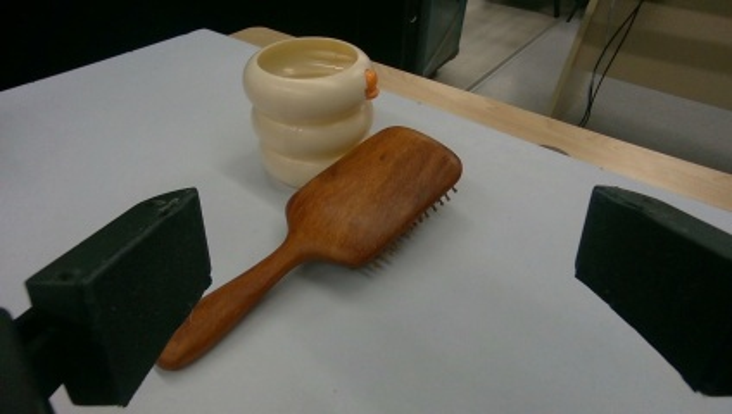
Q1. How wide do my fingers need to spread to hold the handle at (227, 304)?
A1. 2.2 cm.

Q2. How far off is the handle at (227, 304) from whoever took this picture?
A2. 22.7 cm.

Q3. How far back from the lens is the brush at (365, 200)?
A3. 25.6 cm.

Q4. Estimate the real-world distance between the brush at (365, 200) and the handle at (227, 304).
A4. 10.9 cm.

